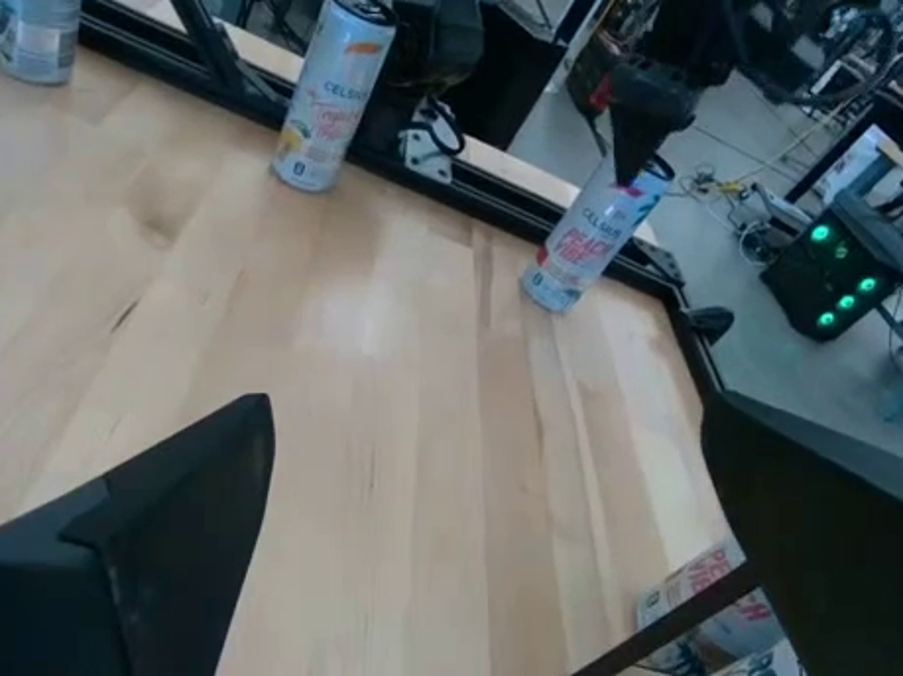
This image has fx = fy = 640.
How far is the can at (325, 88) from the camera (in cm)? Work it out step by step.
True size ~ 5.5 cm
Edge pixels: (299, 80), (367, 102)
Size in pixels = sqrt((367 - 299)**2 + (102 - 80)**2) = 71 px
Depth = focal length * true size / size in pixels = 640 * 5.5 / 71 = 49.6 cm
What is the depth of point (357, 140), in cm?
61.9
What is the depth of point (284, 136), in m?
0.53
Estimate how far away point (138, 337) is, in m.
0.37
